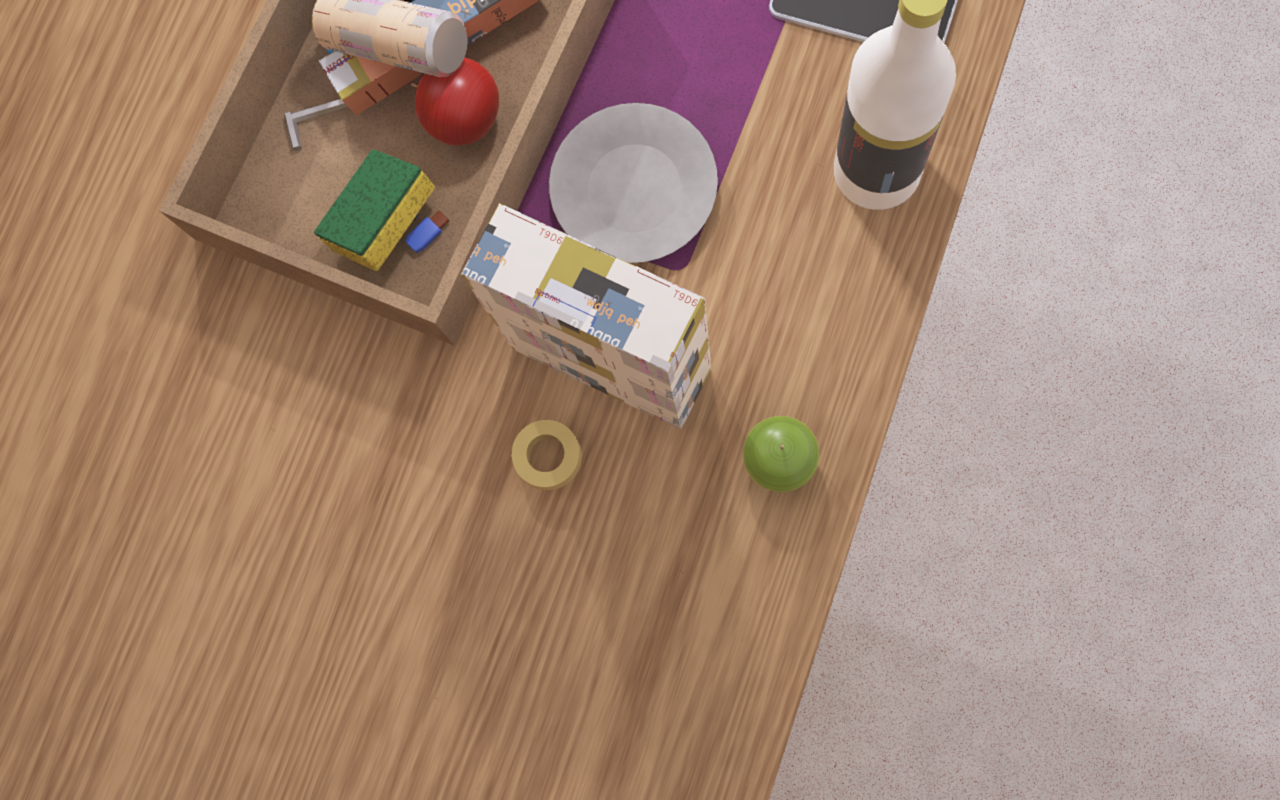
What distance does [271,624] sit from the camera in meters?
1.11

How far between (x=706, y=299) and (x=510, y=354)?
0.18m

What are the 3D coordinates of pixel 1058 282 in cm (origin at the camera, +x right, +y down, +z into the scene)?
(59.4, -16.7, 188.5)

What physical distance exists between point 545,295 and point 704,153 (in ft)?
0.96

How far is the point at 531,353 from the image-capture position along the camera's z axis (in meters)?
1.12

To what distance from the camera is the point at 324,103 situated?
120.3 centimetres

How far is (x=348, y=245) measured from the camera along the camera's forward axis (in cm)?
111.9

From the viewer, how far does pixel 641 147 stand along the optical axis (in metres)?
1.17

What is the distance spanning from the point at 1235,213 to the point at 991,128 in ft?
1.19

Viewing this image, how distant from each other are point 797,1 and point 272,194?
1.641 feet

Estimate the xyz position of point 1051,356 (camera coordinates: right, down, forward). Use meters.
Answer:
(0.578, -0.061, 1.864)

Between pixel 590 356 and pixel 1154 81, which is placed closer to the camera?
pixel 590 356

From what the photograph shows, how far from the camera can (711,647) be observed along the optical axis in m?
1.08

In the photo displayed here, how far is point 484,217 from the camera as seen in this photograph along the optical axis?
1.09 meters

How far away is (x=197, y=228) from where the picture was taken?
1.12 metres

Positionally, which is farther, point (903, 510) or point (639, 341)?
point (903, 510)

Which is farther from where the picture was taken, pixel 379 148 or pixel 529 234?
pixel 379 148
